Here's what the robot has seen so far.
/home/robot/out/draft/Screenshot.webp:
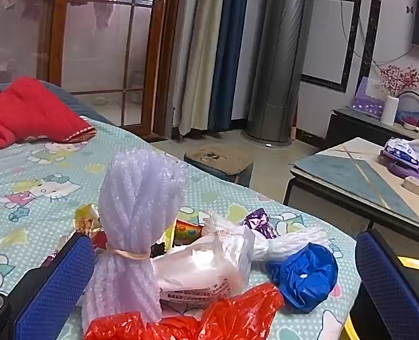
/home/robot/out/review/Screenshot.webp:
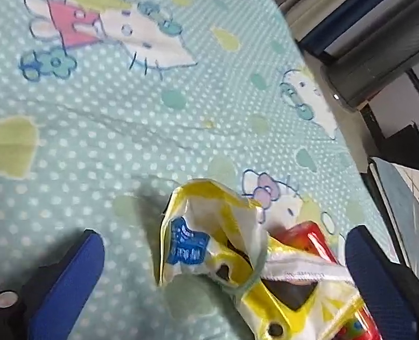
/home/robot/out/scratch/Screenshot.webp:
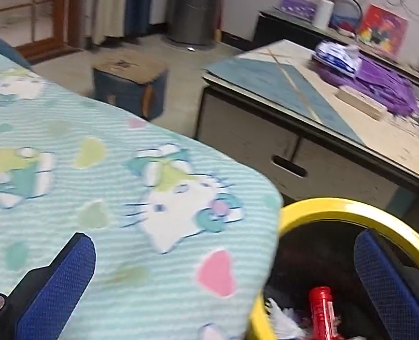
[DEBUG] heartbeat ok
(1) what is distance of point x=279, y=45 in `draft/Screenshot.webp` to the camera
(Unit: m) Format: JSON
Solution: {"result_m": 2.27}
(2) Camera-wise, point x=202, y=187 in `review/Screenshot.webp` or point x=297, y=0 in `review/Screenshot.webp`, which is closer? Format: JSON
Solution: {"result": "point x=202, y=187 in `review/Screenshot.webp`"}
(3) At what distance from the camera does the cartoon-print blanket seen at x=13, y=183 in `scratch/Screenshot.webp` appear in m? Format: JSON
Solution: {"result_m": 0.24}
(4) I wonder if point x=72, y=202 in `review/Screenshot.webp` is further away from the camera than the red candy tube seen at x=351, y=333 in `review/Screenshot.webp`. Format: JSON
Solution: {"result": false}
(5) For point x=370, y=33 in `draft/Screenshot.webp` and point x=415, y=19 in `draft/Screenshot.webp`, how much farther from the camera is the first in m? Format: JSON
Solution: {"result_m": 0.34}
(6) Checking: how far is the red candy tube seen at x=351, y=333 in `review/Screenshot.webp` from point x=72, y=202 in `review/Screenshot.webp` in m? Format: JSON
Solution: {"result_m": 0.16}
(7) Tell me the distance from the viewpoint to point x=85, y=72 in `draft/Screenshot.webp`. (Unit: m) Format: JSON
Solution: {"result_m": 1.89}
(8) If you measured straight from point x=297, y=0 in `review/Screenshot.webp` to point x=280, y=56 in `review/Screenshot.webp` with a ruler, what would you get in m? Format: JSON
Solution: {"result_m": 1.75}
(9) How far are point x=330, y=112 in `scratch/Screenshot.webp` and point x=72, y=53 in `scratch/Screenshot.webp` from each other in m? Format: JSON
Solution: {"result_m": 1.77}
